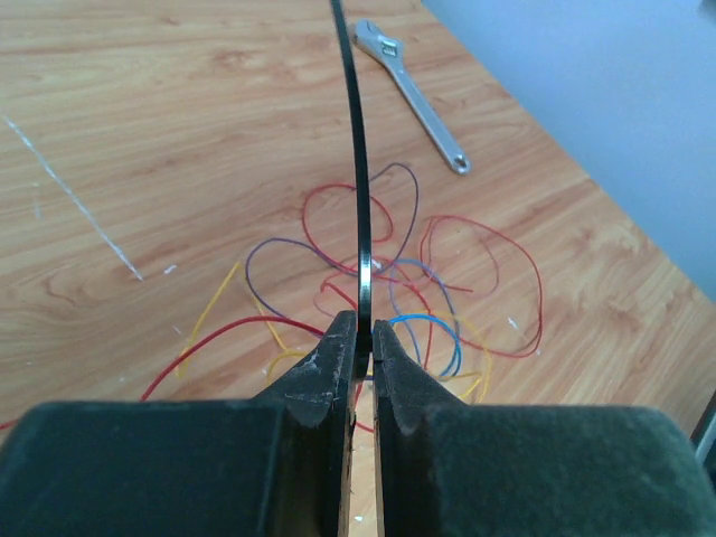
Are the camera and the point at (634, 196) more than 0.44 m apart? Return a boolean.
True

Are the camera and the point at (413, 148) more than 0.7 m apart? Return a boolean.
False

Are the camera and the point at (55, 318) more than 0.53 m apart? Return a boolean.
False

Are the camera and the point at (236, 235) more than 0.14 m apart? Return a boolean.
True

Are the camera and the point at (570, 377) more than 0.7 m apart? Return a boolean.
False

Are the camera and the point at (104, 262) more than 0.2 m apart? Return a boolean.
True

